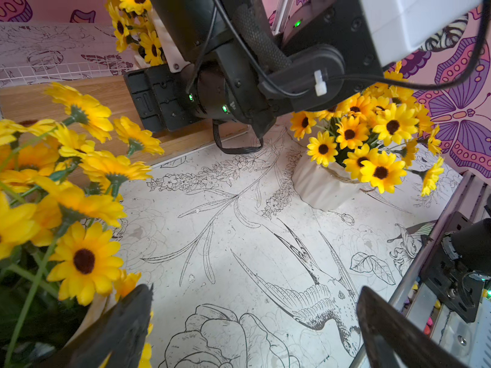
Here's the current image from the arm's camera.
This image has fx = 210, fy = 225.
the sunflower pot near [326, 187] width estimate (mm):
86
